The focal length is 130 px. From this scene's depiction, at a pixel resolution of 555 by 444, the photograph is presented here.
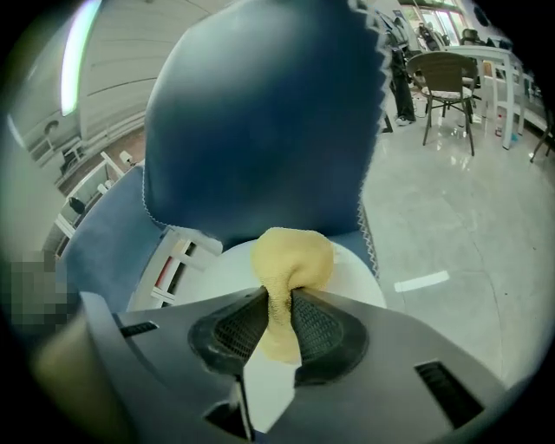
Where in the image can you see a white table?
[498,54]

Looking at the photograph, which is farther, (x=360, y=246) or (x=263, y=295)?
(x=360, y=246)

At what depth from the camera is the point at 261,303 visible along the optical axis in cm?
9.4

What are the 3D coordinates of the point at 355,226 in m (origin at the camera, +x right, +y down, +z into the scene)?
(0.107, 0.005, 0.168)

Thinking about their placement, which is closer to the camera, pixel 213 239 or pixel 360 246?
pixel 360 246

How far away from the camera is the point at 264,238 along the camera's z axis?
0.408 ft

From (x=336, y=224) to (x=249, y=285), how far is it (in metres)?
0.18

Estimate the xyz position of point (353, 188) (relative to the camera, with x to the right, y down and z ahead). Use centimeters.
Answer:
(7.4, -3.4, 11.9)

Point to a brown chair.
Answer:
(447, 78)

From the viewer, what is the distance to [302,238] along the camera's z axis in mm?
122

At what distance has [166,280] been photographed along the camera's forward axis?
1.42m

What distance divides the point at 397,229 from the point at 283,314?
69.5 centimetres

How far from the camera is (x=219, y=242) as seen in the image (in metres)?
0.47

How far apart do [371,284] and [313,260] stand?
80mm

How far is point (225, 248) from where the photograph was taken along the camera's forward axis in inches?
14.28

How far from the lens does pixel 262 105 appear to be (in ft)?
0.27

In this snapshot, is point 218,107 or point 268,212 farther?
point 268,212

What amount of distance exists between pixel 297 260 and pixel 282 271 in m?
0.02

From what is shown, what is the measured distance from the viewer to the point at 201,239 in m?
0.42
